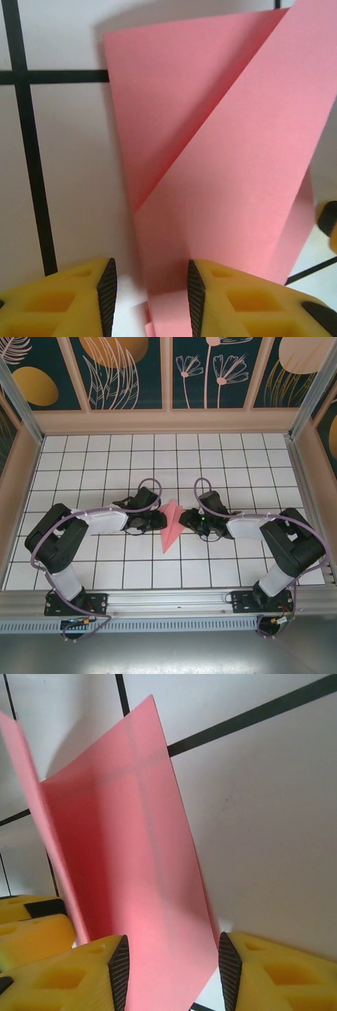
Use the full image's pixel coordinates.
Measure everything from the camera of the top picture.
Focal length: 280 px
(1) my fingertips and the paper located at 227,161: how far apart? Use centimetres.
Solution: approximately 4.7 centimetres
